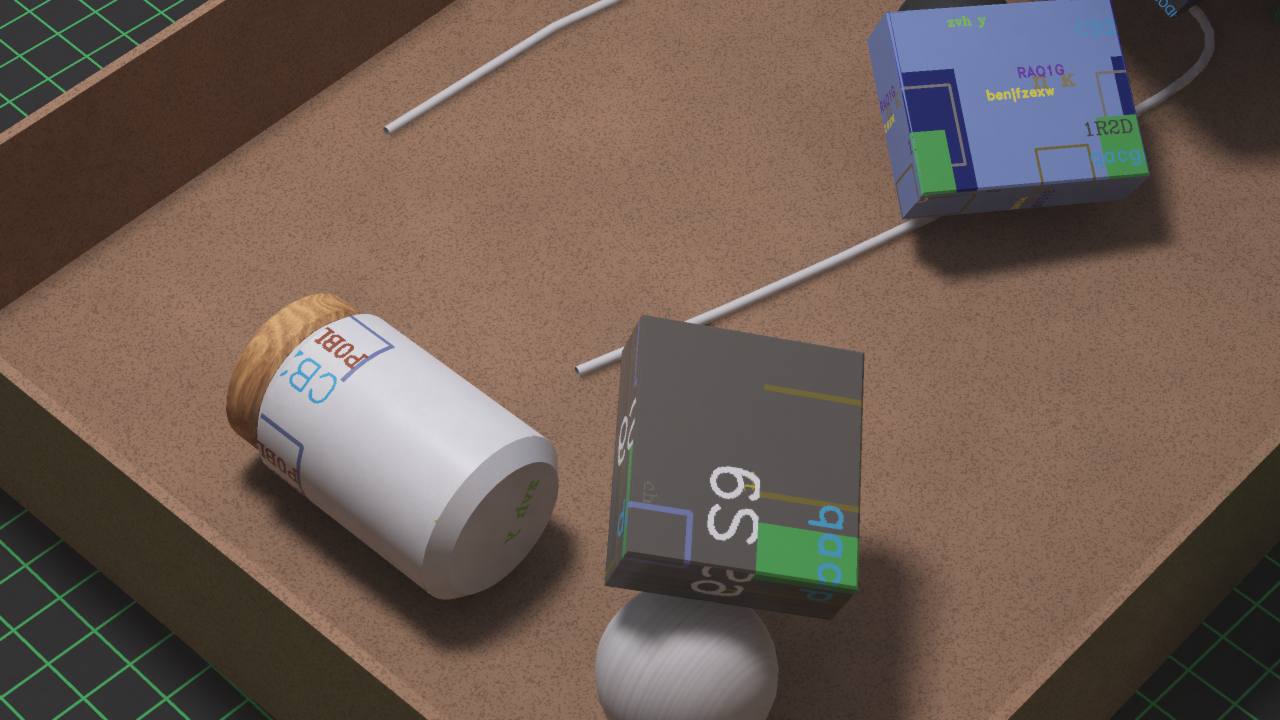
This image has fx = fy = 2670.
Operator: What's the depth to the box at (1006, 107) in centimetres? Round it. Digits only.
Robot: 96
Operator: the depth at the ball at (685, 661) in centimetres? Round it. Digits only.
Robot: 80
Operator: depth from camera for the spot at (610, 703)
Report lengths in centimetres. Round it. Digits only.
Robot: 81
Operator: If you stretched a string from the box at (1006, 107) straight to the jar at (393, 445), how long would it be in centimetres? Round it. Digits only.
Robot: 27
